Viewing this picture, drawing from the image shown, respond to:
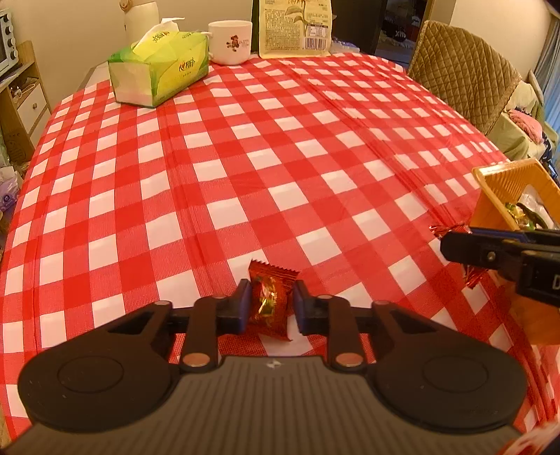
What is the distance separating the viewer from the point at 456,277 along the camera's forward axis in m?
0.190

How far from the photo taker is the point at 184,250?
188mm

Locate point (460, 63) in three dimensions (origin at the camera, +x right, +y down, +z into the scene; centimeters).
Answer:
(68.2, -57.4, 63.5)

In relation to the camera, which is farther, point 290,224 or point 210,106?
point 210,106

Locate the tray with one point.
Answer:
[504,182]

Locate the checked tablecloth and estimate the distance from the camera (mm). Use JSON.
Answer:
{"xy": [244, 157], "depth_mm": 259}

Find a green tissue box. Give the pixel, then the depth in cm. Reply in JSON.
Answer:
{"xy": [159, 68], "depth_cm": 28.3}

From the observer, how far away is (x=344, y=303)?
9.5 cm

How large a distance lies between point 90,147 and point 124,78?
0.388ft

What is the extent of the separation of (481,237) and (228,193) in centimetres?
19.7

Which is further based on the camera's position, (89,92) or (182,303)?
(89,92)

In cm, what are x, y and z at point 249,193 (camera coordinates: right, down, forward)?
(-2.1, -2.5, 23.0)

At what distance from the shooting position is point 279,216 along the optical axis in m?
0.217

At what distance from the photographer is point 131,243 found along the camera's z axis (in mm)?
187

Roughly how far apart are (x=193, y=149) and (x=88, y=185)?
12.2cm

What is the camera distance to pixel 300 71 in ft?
1.410

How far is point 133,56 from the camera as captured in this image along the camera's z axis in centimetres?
26.6

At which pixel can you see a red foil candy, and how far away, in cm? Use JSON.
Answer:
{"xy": [270, 302], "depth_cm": 14.4}

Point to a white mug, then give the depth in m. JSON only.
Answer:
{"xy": [230, 42], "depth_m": 0.388}

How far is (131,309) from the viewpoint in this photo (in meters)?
0.155

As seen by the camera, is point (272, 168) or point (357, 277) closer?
point (357, 277)

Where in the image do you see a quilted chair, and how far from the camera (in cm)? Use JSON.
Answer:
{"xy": [461, 73], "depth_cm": 64.8}

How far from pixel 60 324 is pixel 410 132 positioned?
46.5cm
